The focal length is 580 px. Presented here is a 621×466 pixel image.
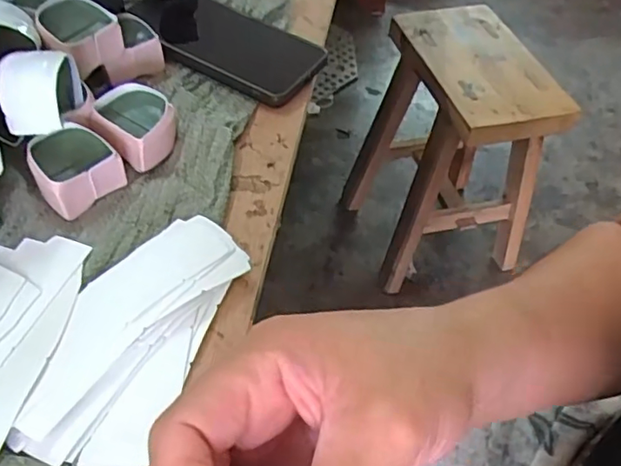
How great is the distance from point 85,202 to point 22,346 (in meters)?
0.098

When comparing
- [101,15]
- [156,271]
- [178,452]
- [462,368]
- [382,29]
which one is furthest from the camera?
[382,29]

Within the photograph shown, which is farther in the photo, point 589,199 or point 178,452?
point 589,199

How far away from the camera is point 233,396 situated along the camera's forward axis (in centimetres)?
17.0

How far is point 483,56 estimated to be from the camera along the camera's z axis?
969 millimetres

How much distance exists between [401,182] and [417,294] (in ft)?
0.969

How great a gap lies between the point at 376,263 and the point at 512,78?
1.580ft

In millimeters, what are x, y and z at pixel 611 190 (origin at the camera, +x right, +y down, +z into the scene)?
(736, -103, 1409)

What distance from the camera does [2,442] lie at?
0.841 ft

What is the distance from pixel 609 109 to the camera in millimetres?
1588

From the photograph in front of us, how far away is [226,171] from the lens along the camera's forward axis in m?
0.372

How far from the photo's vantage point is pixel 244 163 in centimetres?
38.9

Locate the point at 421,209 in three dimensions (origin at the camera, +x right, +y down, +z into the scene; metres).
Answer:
(0.205, -0.044, 1.064)

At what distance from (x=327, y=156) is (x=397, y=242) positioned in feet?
1.273

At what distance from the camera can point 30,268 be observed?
1.041 feet

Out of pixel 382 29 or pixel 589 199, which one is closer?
pixel 589 199

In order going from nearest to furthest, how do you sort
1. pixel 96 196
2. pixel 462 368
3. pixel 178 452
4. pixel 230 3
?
pixel 178 452 → pixel 462 368 → pixel 96 196 → pixel 230 3

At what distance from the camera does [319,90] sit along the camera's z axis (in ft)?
5.153

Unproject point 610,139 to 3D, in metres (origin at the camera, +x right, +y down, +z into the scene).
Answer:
(0.803, -0.251, 1.546)

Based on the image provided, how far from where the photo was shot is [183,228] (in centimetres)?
33.6

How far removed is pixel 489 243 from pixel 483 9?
1.657ft

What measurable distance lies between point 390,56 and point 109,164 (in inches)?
57.79

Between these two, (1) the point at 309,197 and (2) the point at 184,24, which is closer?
(2) the point at 184,24
